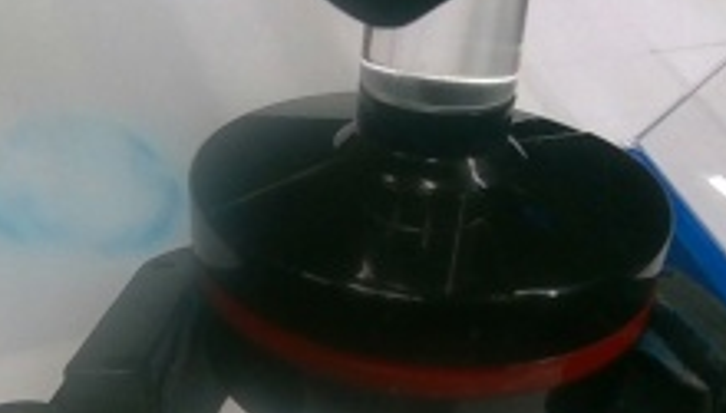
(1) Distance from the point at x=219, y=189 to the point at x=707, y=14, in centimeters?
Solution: about 33.0 cm
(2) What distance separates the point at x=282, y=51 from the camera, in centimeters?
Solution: about 24.0 cm
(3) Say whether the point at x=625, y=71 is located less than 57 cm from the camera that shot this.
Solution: yes
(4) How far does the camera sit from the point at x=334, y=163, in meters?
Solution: about 0.083 m
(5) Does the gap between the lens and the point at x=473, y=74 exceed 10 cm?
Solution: no
